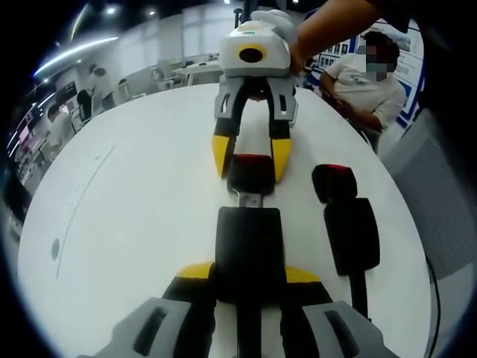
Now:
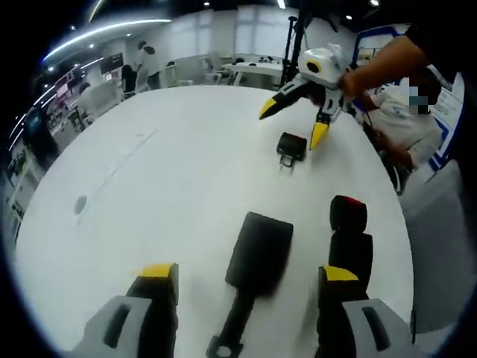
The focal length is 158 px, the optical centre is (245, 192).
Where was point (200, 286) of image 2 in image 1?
hidden
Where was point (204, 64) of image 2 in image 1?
[155, 75]
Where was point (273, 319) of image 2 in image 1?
hidden
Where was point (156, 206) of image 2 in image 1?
[124, 227]
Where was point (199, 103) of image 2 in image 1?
[152, 110]
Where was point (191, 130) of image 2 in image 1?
[147, 138]
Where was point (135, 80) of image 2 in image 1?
[90, 105]
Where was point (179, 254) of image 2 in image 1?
[159, 276]
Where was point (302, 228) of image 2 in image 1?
[288, 210]
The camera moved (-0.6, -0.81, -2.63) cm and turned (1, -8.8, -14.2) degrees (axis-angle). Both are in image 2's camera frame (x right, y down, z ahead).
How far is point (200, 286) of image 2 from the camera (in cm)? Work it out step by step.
Same point in image 1: hidden, so can't triangulate
Estimated depth ≈ 13.1 cm
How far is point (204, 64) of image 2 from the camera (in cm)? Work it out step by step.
Same point in image 1: (155, 75)
Lens distortion: too large to triangulate
Estimated depth ≈ 205.3 cm
